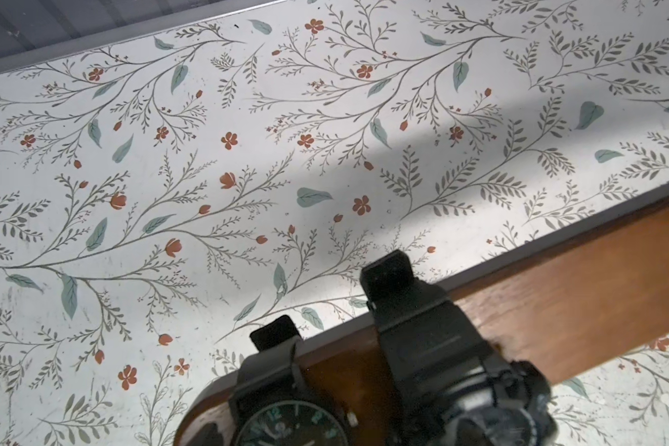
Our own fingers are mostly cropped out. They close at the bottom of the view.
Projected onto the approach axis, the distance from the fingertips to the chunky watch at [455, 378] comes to 0.9 cm.
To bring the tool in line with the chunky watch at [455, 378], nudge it right.
